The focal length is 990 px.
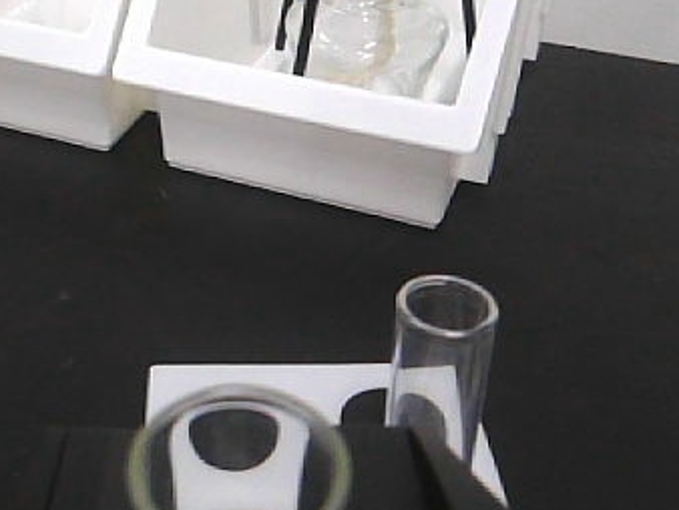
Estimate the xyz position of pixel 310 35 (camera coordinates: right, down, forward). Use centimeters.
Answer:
(-1.3, -9.8, 44.0)

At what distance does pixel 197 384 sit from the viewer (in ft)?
1.117

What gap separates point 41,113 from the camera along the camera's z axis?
0.458m

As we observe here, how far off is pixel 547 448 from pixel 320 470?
25.2cm

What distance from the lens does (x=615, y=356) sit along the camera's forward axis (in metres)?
0.377

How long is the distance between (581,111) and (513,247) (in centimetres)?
13.4

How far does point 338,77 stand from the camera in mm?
463

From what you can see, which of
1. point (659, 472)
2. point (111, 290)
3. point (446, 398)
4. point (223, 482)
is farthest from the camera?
point (111, 290)

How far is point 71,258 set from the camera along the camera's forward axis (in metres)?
0.396

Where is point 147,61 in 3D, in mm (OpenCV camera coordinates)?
(-79, -81, 406)

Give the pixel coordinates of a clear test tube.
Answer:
(238, 488)

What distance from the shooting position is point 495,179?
467 mm

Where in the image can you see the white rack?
[193, 380]

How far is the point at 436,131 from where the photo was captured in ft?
1.249

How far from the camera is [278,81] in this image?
39.6 cm

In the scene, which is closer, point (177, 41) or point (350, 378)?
point (350, 378)

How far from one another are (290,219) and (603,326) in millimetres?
133

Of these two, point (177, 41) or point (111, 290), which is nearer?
point (111, 290)
